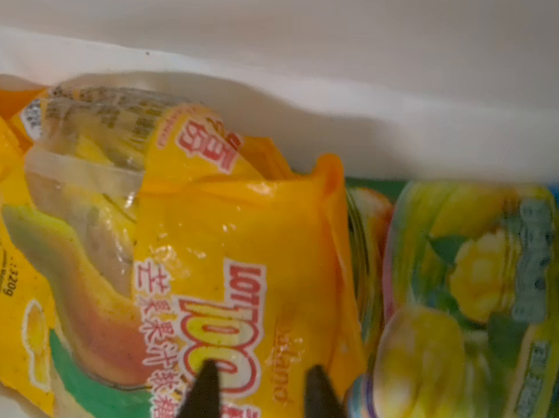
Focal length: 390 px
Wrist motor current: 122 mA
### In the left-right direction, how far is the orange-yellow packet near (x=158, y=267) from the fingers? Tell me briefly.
Roughly 1.6 in to the left for the orange-yellow packet near (x=158, y=267).

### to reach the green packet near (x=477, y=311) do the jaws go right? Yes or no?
yes

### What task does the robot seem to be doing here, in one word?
Grasping

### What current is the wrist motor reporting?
122 mA

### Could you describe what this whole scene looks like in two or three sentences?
Brightly coloured food packaging lies against a plain white surface. On the left is a shiny yellow-orange packet with fruit artwork and printed lettering, and on the right is a greener package with pictures of yellow fruit. Two dark, blurry tips poke in at the bottom edge, probably the gripper's fingers.

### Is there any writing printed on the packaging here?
Yes, there is.

